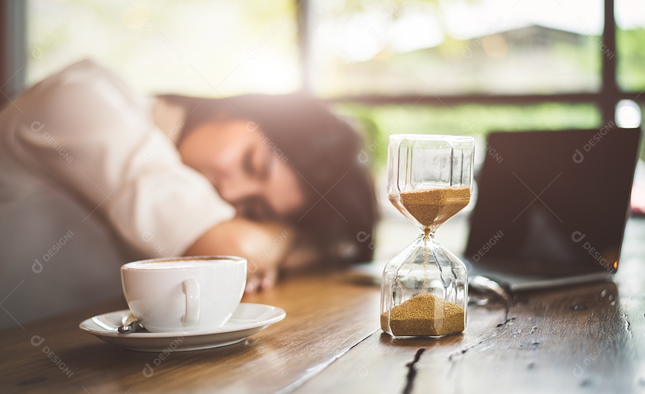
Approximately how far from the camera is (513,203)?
122cm

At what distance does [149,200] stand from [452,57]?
2.07 m

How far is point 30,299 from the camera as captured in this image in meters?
1.03

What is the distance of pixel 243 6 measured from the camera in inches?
130

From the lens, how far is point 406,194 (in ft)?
2.39

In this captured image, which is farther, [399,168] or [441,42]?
[441,42]

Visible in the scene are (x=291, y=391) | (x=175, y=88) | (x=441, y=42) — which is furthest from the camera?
(x=175, y=88)

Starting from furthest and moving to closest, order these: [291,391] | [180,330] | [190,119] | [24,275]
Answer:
[190,119], [24,275], [180,330], [291,391]

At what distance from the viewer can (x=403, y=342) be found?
26.7 inches

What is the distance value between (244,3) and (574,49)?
5.69ft

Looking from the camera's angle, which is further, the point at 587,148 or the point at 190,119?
the point at 190,119

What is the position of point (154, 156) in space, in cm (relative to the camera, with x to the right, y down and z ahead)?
(-33, -8, 118)

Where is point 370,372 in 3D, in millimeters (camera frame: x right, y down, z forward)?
(45, 165, 562)

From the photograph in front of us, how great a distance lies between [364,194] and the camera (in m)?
1.60

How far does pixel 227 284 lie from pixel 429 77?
240 cm

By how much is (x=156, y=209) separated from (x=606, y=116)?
2131mm

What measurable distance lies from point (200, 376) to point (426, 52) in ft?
8.49

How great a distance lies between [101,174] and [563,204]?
890mm

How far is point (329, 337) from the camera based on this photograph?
703 millimetres

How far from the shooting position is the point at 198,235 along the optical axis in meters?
1.16

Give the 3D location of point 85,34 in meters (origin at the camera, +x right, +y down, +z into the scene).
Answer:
(-1.38, -0.95, 3.48)

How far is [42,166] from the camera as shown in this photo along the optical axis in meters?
1.20

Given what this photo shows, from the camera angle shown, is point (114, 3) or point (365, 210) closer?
point (365, 210)
